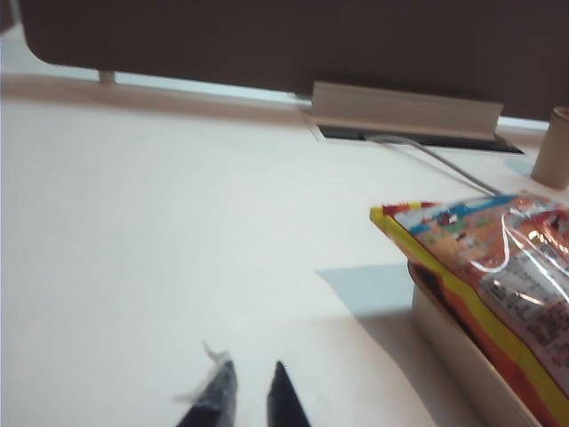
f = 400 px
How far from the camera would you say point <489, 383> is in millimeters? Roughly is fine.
229
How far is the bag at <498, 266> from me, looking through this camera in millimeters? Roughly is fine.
235
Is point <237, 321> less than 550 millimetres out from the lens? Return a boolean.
true
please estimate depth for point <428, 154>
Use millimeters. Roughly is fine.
623
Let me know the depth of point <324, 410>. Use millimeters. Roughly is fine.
240
